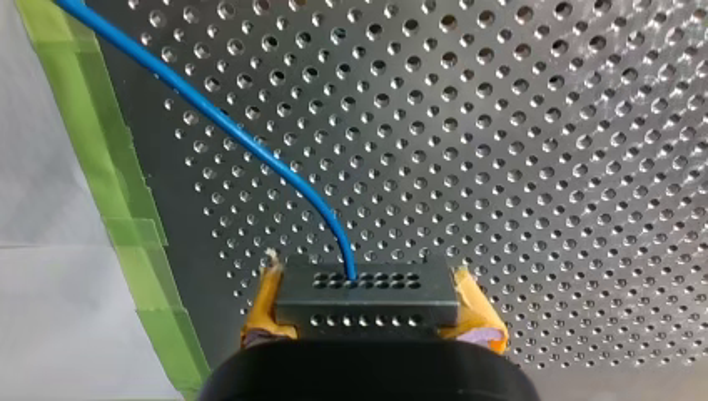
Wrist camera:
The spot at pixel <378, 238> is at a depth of 0.362 metres.
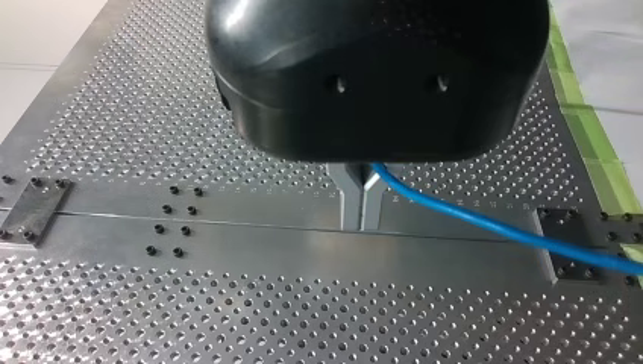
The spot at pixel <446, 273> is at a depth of 0.507 metres.
